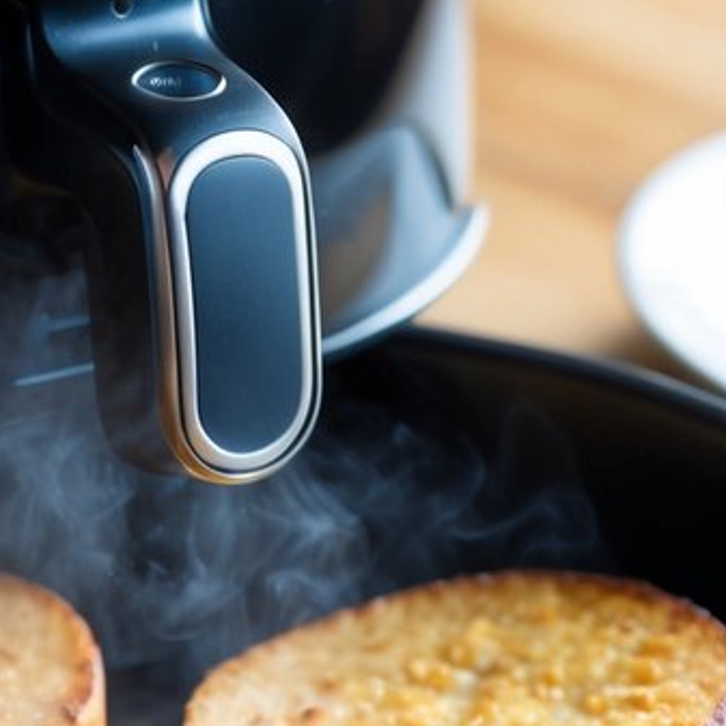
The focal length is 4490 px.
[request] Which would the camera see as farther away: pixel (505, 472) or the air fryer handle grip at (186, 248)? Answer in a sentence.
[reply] Seen from the camera, of pixel (505, 472) and the air fryer handle grip at (186, 248) the further one is pixel (505, 472).
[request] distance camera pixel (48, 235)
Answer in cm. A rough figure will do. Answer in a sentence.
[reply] The distance between the lens and pixel (48, 235) is 83 cm.
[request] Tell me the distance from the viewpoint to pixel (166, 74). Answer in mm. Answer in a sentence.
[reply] The camera is separated from pixel (166, 74) by 804 mm.
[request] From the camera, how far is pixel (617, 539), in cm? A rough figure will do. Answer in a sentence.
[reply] The range from the camera to pixel (617, 539) is 94 cm.
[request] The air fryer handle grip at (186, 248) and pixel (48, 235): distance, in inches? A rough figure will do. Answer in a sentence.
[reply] From the air fryer handle grip at (186, 248) to pixel (48, 235) it is 2 in.
